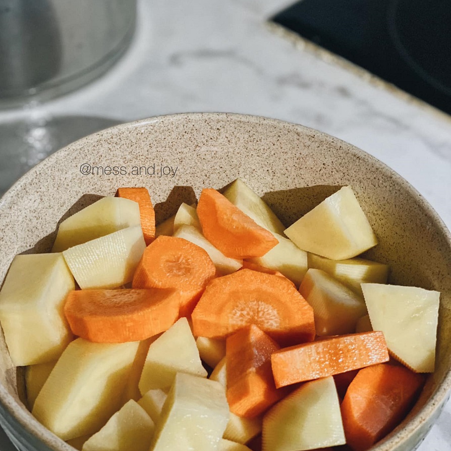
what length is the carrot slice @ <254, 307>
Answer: 4.2 centimeters.
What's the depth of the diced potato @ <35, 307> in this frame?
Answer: 35.4 centimeters.
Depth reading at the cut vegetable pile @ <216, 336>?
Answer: 37.0 centimeters.
